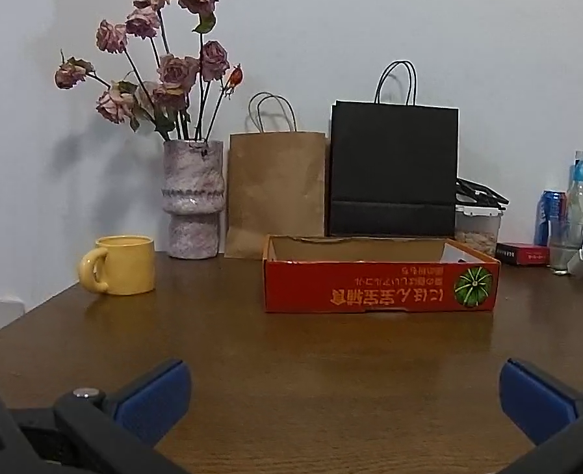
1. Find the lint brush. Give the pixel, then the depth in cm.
I don't see a lint brush.
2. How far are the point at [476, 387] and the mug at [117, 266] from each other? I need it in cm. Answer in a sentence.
They're about 51.9 cm apart.
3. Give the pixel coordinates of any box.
[381, 283]
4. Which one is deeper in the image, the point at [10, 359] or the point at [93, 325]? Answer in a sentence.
It's the point at [93, 325].
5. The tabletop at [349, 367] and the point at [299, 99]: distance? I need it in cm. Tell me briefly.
Roughly 70.8 cm in a straight line.
